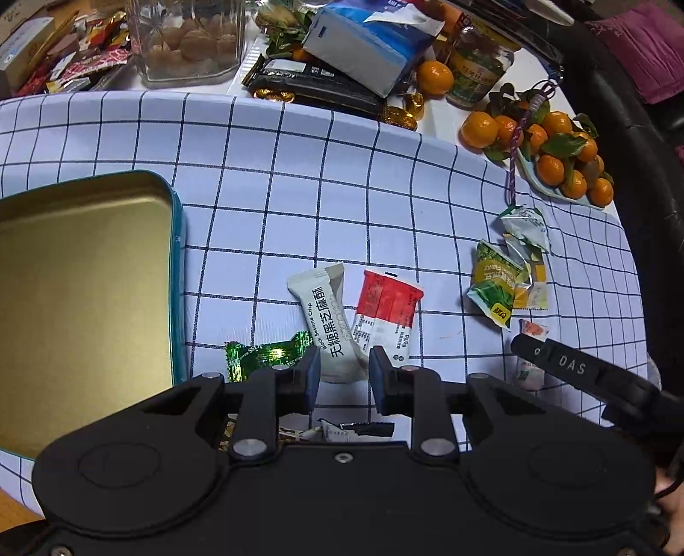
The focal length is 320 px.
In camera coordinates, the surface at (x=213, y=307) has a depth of 208 mm.
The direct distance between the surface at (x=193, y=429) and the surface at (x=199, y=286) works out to 166 mm.
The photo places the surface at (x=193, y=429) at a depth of 62 mm.
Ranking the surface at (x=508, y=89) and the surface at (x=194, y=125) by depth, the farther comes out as the surface at (x=508, y=89).
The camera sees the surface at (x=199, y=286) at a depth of 210 mm.
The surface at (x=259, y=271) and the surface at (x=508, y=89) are 375 mm apart.
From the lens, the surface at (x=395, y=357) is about 218 mm away.
